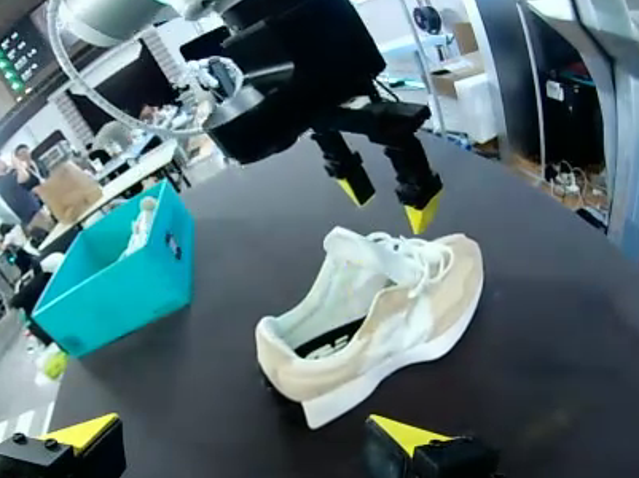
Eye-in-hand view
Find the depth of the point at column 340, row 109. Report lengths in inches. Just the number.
7.5
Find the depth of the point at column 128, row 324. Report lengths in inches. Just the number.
20.9
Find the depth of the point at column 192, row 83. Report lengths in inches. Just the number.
185.5
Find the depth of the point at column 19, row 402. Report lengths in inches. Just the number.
63.1
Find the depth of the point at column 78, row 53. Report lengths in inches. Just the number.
189.6
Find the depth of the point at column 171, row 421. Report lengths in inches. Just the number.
14.1
